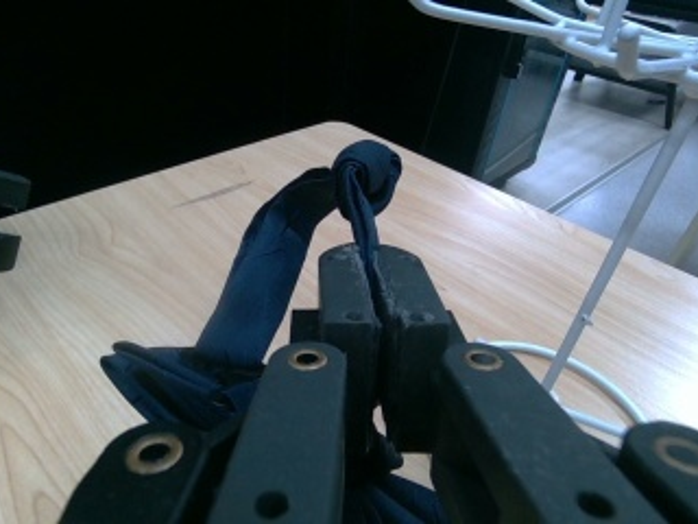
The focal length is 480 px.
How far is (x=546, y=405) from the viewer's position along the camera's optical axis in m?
0.063

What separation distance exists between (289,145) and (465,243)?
0.248 metres

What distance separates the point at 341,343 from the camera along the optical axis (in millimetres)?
80

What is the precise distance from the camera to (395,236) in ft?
1.377

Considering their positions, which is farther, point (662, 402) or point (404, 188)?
point (404, 188)

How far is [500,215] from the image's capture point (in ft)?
1.533

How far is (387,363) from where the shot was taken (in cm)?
8.4

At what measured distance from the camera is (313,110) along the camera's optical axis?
150.1 cm

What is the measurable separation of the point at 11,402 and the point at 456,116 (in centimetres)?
137.3

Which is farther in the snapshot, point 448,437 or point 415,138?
point 415,138

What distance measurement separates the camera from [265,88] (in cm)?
131.2

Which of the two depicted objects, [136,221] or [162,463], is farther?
[136,221]

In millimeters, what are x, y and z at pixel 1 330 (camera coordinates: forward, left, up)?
(292, 223, -44)

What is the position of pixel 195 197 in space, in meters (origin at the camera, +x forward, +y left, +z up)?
(0.443, 0.146, 0.061)

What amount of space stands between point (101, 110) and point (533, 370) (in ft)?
3.339

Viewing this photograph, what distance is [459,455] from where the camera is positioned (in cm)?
7.2

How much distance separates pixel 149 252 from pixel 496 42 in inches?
48.37

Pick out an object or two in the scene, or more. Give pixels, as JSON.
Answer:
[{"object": "knot", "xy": [365, 173]}, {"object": "dark navy fabric strip", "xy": [282, 263]}]
